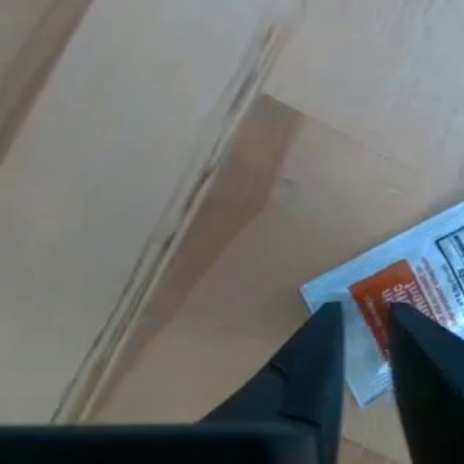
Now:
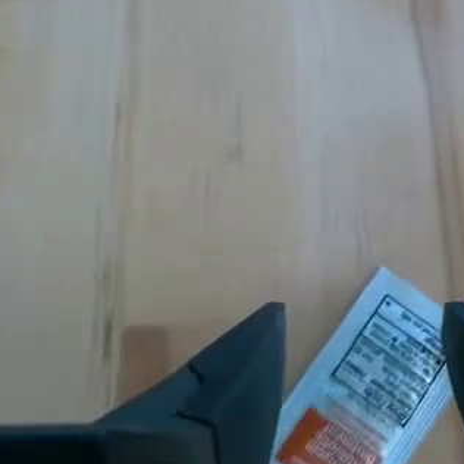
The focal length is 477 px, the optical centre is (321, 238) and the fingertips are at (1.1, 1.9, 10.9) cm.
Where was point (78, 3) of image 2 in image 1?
out of view
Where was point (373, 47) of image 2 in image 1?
out of view
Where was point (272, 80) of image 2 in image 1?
out of view
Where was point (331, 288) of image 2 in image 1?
out of view
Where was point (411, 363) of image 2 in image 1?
out of view
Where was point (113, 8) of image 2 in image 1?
out of view
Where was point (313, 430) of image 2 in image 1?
[395, 282]
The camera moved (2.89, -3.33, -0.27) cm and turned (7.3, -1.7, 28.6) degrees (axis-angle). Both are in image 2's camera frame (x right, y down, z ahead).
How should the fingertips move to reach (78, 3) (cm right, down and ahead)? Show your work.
Same point in image 1: out of view, so can't triangulate
Depth ≈ 13.6 cm
Right of the camera = (x - centre x) × depth / focal length = (78 - 321) × 13.6 / 477 = -6.9 cm
Down from the camera = (y - centre y) × depth / focal length = (3 - 238) × 13.6 / 477 = -6.7 cm
Offset = (right, down, depth) - fingertips = (-6.9, -6.7, 13.6) - (1.1, 1.9, 10.9) = (-8.0, -8.6, 2.7) cm
Between the fingers? no
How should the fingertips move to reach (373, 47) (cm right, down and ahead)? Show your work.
Same point in image 1: out of view, so can't triangulate
Depth ≈ 13.3 cm
Right of the camera = (x - centre x) × depth / focal length = (373 - 321) × 13.3 / 477 = 1.4 cm
Down from the camera = (y - centre y) × depth / focal length = (47 - 238) × 13.3 / 477 = -5.3 cm
Offset = (right, down, depth) - fingertips = (1.4, -5.3, 13.3) - (1.1, 1.9, 10.9) = (0.3, -7.2, 2.4) cm
Between the fingers? no
